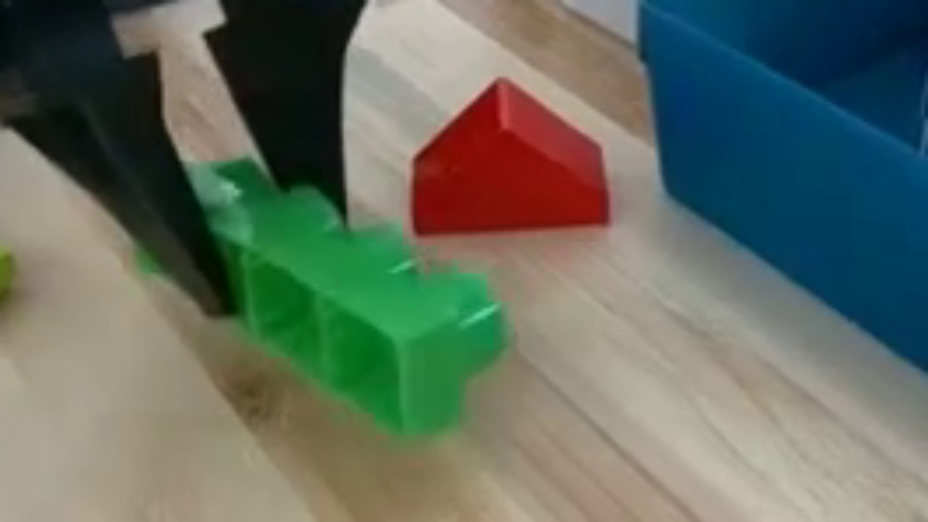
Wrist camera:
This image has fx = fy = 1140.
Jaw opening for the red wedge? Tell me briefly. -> Best guess: 0.062 m.
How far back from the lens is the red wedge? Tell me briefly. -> The red wedge sits about 0.357 m away.
